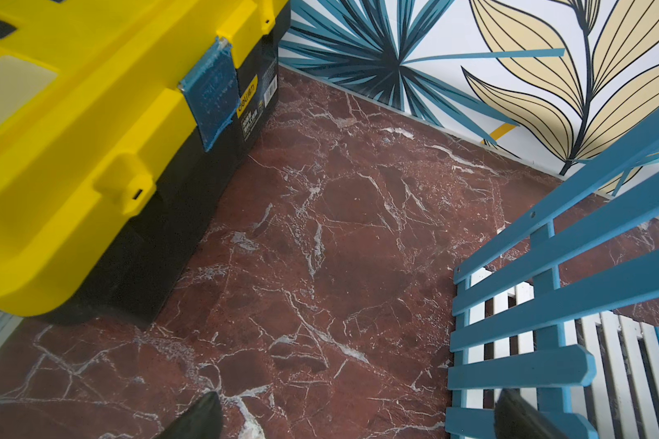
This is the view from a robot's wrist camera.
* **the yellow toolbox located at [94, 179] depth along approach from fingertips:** 0.087 m.
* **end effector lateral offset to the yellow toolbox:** Left: 0.144 m.
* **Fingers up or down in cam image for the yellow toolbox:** Up.
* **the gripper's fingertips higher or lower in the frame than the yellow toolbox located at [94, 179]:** Lower.
